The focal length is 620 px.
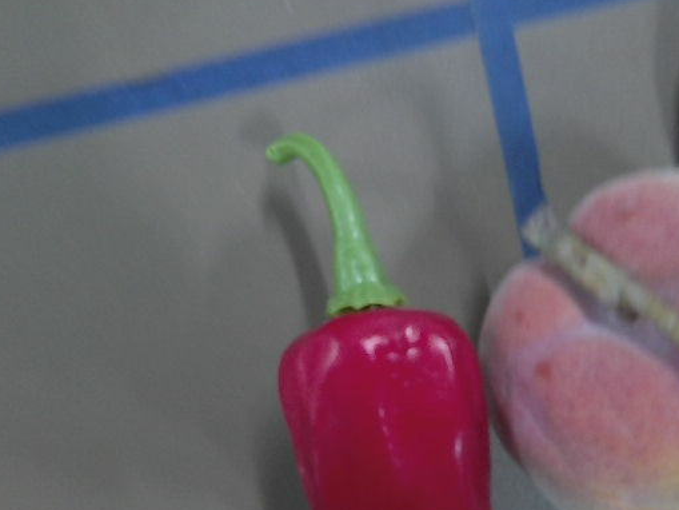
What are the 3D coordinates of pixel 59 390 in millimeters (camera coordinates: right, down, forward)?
(-79, 38, 179)

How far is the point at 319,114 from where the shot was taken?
17.2 cm

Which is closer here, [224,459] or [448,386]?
[448,386]

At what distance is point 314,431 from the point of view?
110 mm

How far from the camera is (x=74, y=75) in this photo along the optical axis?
0.172 m

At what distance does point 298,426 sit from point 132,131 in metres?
0.101

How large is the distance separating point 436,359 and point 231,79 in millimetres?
103

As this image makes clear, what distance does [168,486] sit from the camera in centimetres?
18.0

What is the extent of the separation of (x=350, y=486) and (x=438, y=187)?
93mm

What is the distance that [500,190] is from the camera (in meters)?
0.173

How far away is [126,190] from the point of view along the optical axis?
17.4cm

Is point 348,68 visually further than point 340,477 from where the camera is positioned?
Yes

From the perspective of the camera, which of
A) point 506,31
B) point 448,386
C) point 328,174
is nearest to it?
point 448,386

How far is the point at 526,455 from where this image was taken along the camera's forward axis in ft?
0.424

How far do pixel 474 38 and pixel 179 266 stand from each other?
0.339 ft

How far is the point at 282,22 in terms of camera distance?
0.560 ft

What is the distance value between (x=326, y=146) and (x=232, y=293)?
0.049 meters

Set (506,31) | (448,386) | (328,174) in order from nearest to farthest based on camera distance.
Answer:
1. (448,386)
2. (328,174)
3. (506,31)

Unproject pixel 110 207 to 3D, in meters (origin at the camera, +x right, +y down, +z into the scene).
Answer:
(-0.063, -0.013, 0.175)

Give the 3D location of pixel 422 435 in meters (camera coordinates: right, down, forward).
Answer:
(0.014, 0.031, 0.106)

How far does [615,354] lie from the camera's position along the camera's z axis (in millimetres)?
118

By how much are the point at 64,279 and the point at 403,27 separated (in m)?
0.117
